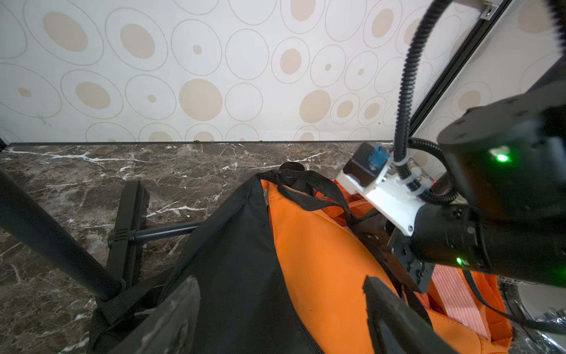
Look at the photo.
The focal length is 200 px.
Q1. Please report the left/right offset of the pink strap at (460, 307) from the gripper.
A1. My estimate is 25.2cm right.

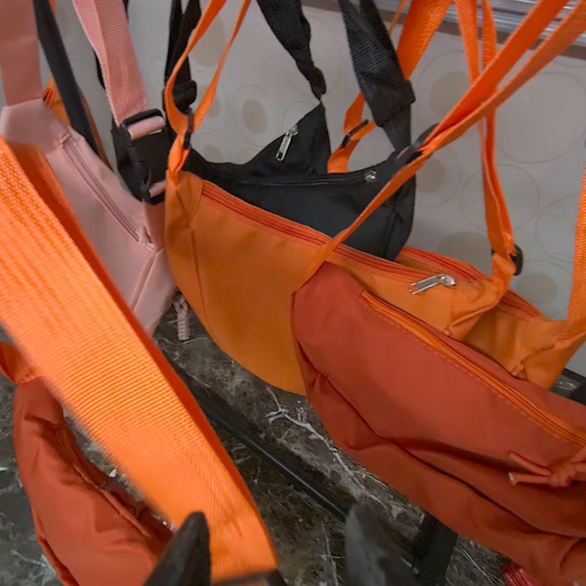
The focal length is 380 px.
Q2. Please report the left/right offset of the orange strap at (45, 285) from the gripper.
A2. My estimate is 8.9cm left.

